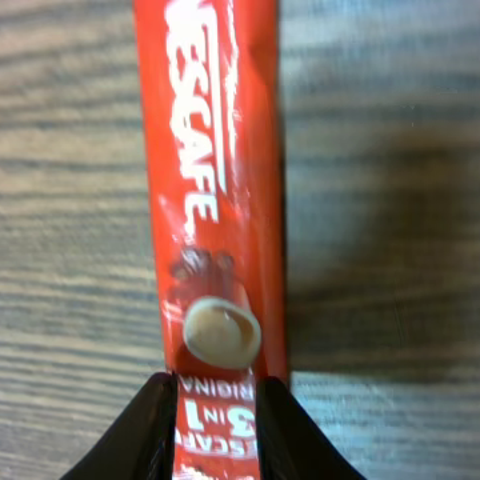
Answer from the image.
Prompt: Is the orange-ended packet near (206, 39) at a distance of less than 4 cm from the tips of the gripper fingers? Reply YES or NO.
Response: NO

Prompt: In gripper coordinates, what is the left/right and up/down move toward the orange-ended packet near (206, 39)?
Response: left: 0.2 cm, up: 7.1 cm

